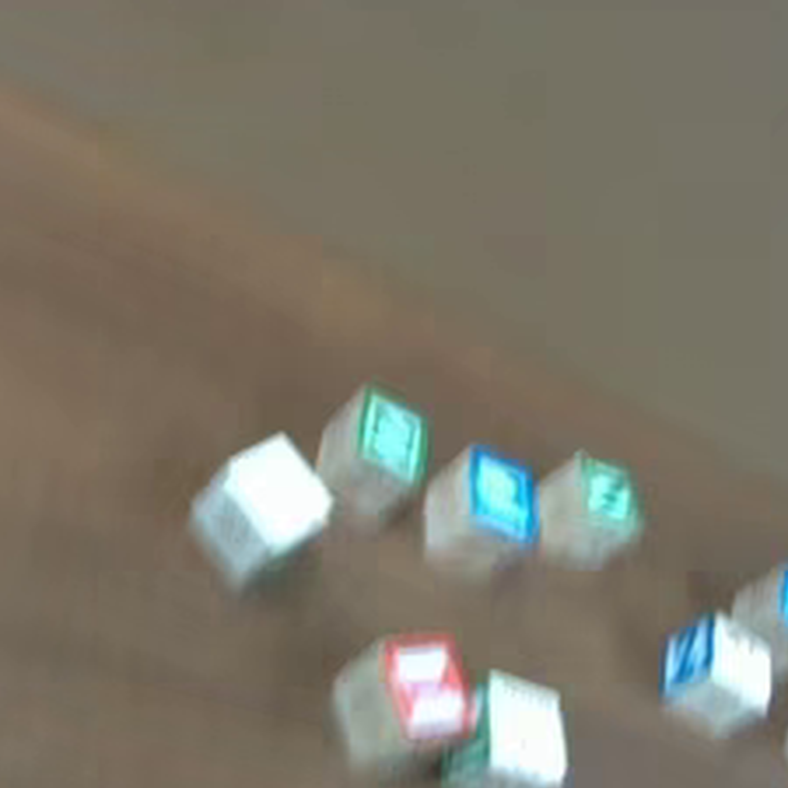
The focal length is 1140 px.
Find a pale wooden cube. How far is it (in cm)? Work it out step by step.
Location: (372, 453)
Endpoints: (333, 419), (410, 496)
Apparent size = √((410 - 333)² + (496 - 419)²) = 109 px
Physical size ≈ 4.0 cm
Depth = focal length × physical size / apparent size = 1140 × 4.0 / 109 = 41.8 cm
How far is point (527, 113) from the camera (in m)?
0.47
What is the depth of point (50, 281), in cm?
41.7
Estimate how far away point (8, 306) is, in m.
0.40
